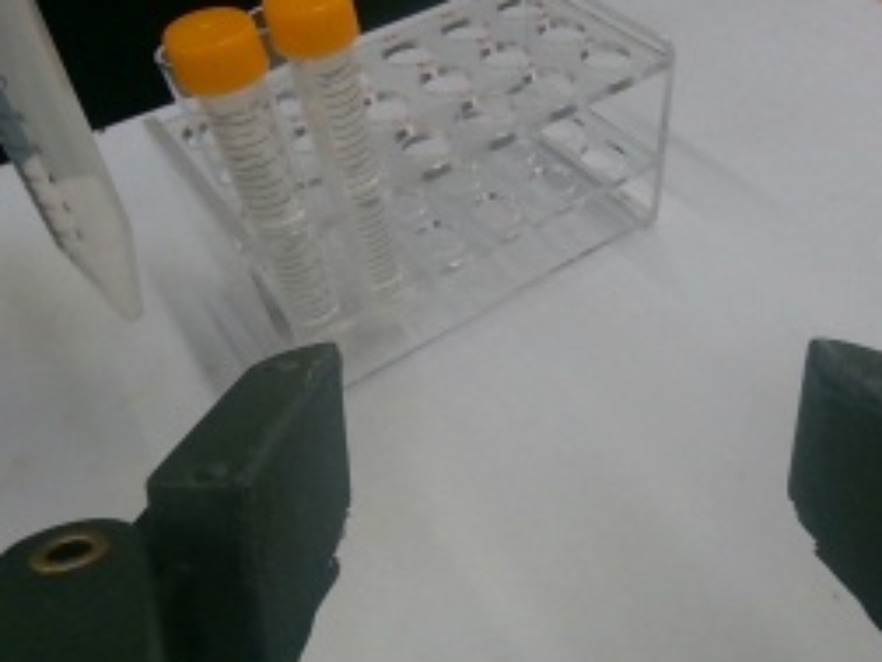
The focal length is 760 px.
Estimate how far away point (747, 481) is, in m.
0.228
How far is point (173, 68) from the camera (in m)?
0.169
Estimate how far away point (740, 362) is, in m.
0.257
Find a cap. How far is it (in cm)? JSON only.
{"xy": [211, 40], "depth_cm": 16.5}
